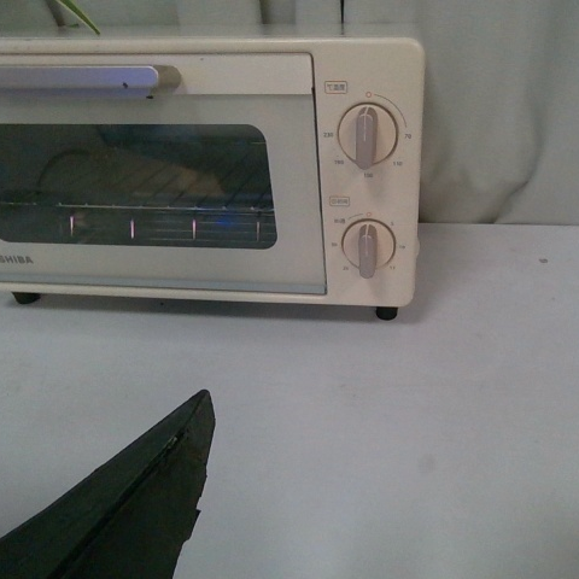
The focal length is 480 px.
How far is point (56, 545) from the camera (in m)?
0.060
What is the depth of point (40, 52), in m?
0.277
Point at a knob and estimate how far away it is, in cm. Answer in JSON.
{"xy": [367, 132], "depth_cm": 28.0}
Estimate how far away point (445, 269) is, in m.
0.461
